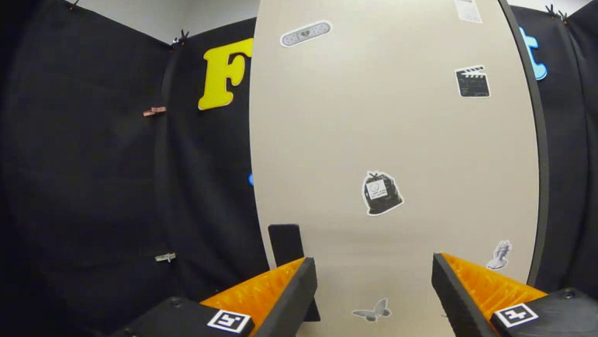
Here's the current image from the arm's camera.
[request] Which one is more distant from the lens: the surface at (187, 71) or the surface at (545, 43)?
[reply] The surface at (187, 71)
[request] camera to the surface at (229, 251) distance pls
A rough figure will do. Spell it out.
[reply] Eighty-six centimetres
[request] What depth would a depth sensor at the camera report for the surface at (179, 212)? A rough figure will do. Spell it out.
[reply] Ninety-three centimetres
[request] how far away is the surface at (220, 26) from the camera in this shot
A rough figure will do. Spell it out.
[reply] Ninety-seven centimetres
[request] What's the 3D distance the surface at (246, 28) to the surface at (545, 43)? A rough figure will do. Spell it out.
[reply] One hundred twenty-three centimetres
